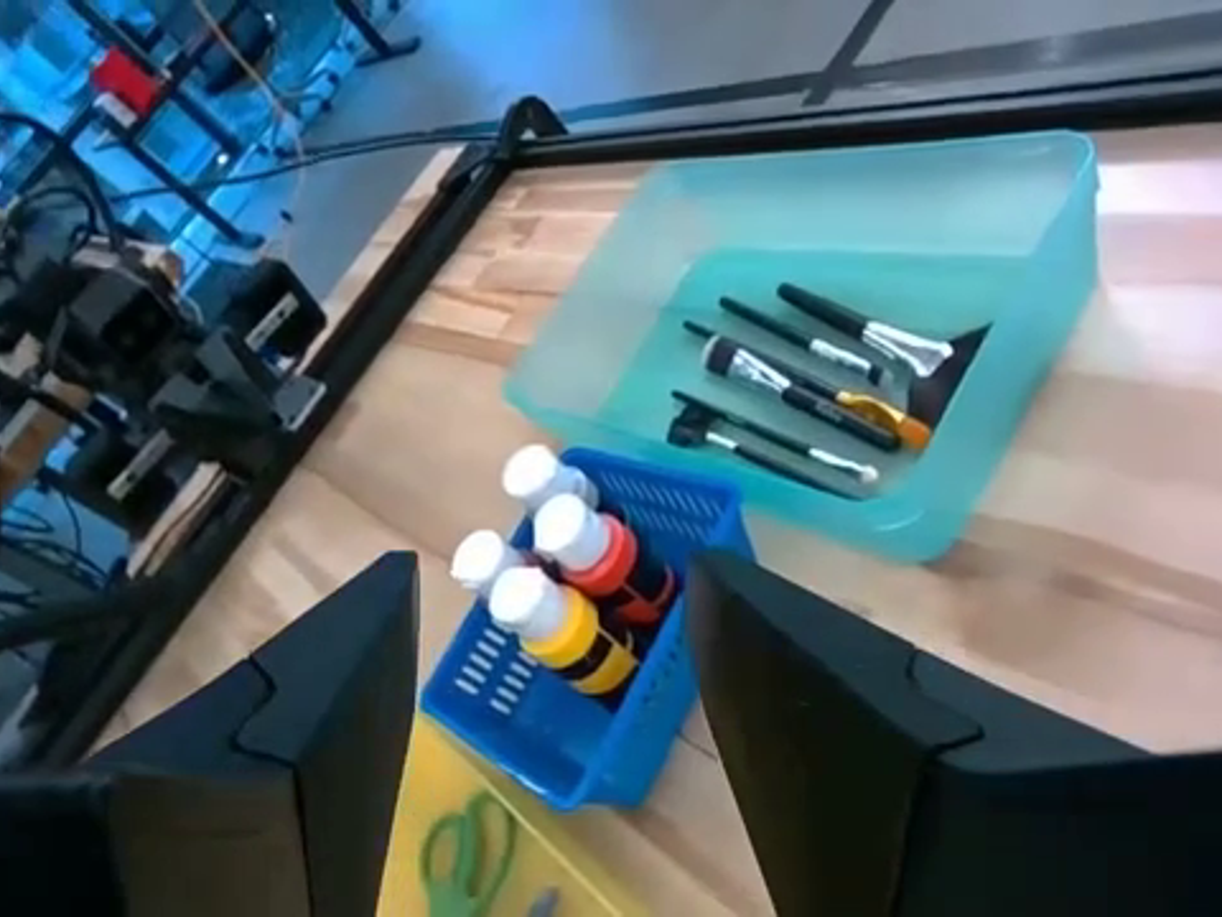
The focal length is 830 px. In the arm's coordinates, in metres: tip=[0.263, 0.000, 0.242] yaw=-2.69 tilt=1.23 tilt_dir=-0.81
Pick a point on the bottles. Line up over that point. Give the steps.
Bottles: at (558, 592)
Going straight down, the gripper lands: below the image
Gap right in the image ≈ -0.118 m
Gap up in the image ≈ 0.135 m
Image right, in the arm's axes = (cos(yaw), sin(yaw)) = (cos(-2.69), sin(-2.69)) = (-0.900, -0.436)
Image up, in the arm's axes = (-sin(yaw), cos(yaw)) = (0.436, -0.900)
Move = gap right × image right + gap up × image up = -0.118 × (-0.900, -0.436) + 0.135 × (0.436, -0.900) = (0.165, -0.070) m
New position = tip + move = (0.263, 0.000) + (0.165, -0.070) = (0.428, -0.070) m
Distance to move = √(0.165² + (-0.070)²) = 0.179 m
Lined up before moving (within 0.02 m)? 0.179 ≥ 0.02, so no
